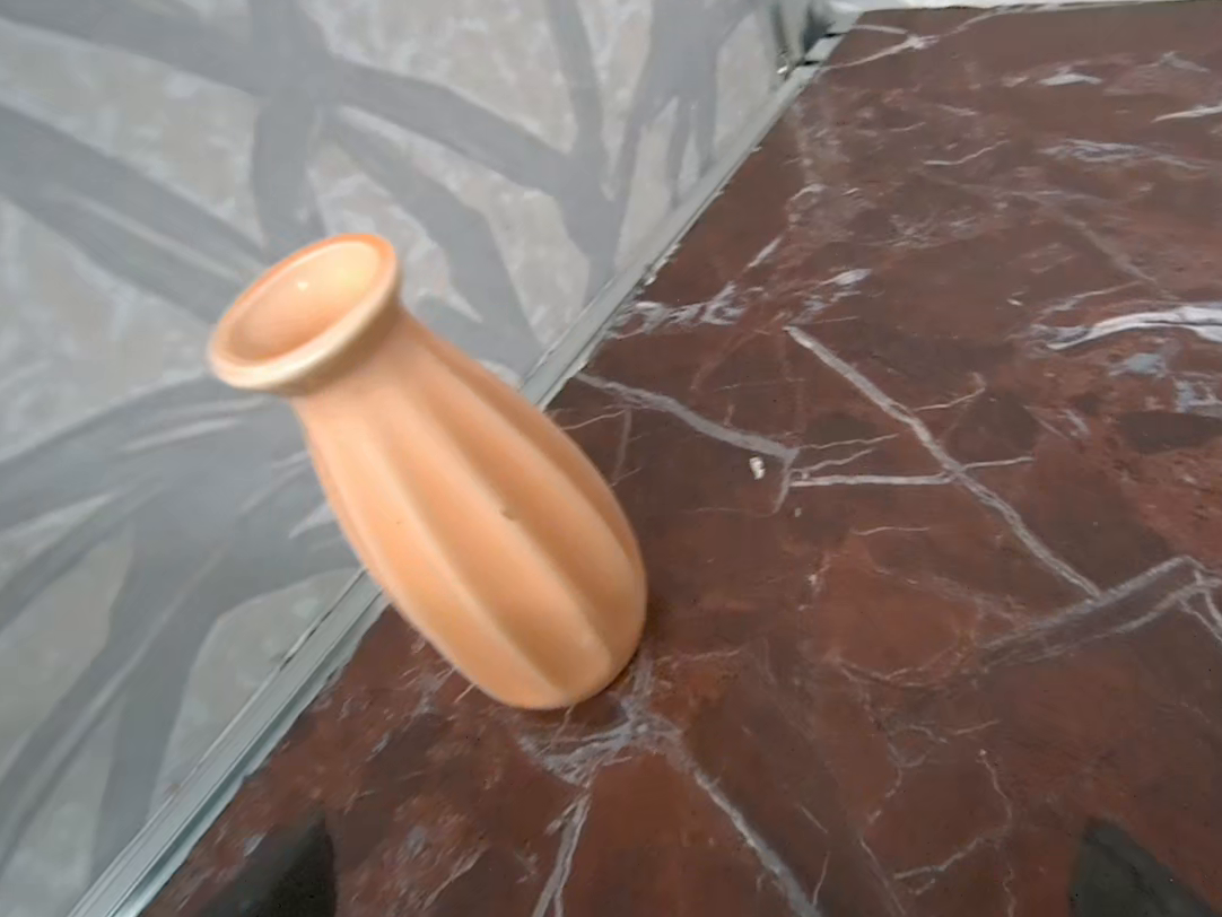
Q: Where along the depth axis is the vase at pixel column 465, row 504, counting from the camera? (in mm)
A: 161 mm
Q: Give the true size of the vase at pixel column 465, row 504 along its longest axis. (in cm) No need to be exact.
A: 12 cm
